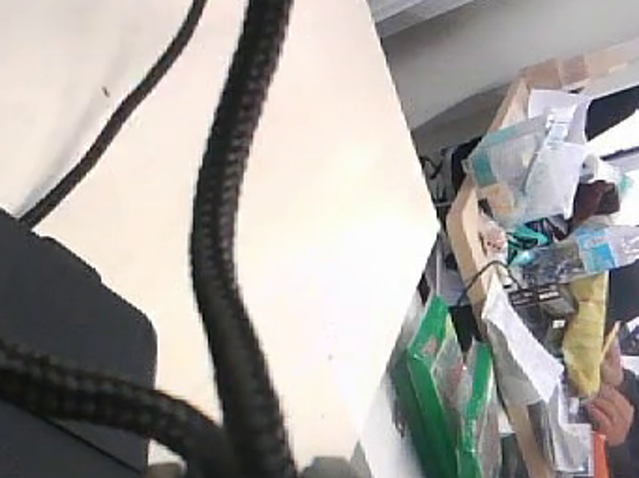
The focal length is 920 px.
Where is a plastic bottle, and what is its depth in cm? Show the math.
Pixel: (593, 250)
Endpoints: (583, 227), (596, 272)
Span in pixels = √((596 - 583)² + (272 - 227)²) = 47 px
Actual span ≈ 7.8 cm
Depth = focal length · actual span / span in pixels = 920 · 7.8 / 47 = 152.7 cm
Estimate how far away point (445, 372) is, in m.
1.164
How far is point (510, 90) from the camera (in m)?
2.209
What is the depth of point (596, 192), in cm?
218.5
